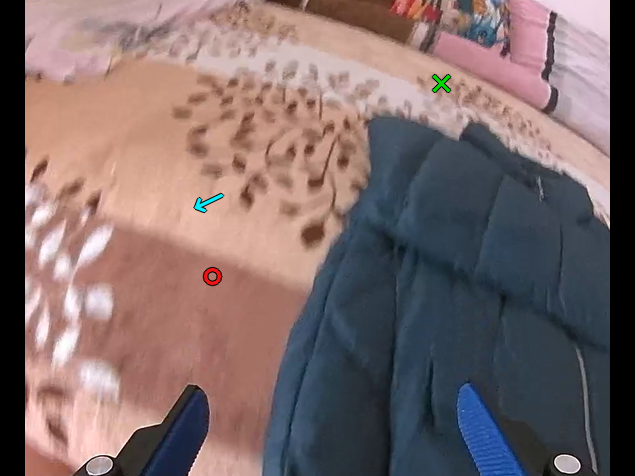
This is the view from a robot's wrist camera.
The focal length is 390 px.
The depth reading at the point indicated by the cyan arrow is 31.9 cm.
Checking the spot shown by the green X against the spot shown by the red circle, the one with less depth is the spot shown by the red circle.
